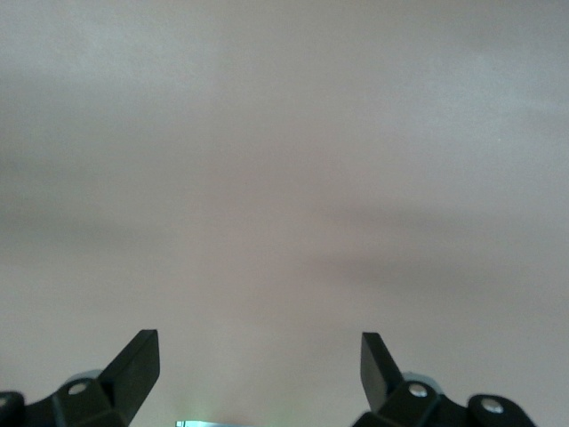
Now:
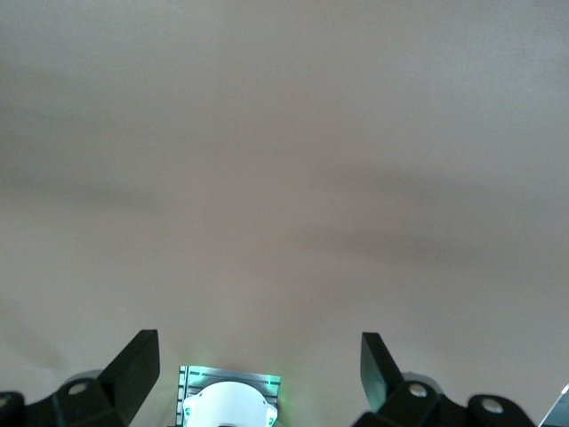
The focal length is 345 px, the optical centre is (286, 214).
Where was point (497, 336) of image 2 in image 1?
[498, 379]
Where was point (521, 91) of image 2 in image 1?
[491, 141]
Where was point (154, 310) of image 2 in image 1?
hidden
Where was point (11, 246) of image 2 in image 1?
[10, 303]
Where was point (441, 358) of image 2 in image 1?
hidden
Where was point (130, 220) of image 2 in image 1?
[128, 273]
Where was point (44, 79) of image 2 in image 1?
[51, 146]
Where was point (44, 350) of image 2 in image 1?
hidden
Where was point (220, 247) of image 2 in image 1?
[216, 297]
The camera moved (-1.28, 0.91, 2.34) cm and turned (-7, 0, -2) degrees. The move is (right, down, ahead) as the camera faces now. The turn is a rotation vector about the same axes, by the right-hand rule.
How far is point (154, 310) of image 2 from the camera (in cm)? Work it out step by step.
In image 1: hidden, so can't triangulate
Estimated depth ~ 58.5 cm
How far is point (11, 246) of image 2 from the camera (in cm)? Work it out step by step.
In image 1: (10, 303)
Lens distortion: small
Without the rotation = (10, 303) rotated by (7, 0, 2) degrees = (14, 250)
Parallax in y = 250 - 246 = 4 px, too small to triangulate
Estimated depth ~ 53.3 cm
